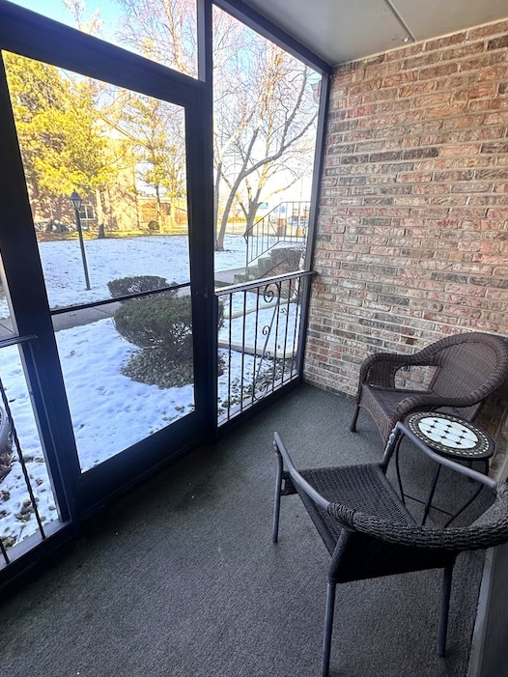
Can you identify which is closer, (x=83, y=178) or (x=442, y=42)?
(x=83, y=178)

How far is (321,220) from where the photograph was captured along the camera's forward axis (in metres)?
2.72

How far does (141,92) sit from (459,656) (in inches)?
103

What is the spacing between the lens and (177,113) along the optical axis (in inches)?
63.9

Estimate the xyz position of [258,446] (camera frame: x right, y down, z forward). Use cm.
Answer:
(2, 75, 231)

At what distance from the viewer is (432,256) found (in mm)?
2312

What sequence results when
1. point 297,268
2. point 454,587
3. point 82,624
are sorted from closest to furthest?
point 82,624, point 454,587, point 297,268

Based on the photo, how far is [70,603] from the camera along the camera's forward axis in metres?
1.33

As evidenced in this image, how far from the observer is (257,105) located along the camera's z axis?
2.97 metres

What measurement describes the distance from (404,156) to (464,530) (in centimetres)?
227

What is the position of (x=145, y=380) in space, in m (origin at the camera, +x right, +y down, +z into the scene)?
(-0.63, 0.24, 1.87)

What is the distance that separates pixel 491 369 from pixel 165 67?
7.57 ft

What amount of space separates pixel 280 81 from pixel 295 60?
0.81ft

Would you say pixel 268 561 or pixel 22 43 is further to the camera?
pixel 268 561

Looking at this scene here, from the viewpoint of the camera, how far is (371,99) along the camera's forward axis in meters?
2.32

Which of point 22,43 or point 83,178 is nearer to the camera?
point 22,43

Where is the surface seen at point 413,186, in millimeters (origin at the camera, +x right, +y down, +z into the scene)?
(1064, -1020, 2288)

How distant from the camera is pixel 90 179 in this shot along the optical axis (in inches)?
52.9

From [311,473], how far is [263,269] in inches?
116

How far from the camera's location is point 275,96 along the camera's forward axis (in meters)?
2.96

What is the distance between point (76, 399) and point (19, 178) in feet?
3.07

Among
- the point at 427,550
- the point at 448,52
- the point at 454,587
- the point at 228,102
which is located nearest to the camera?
the point at 427,550

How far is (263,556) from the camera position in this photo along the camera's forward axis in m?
1.57
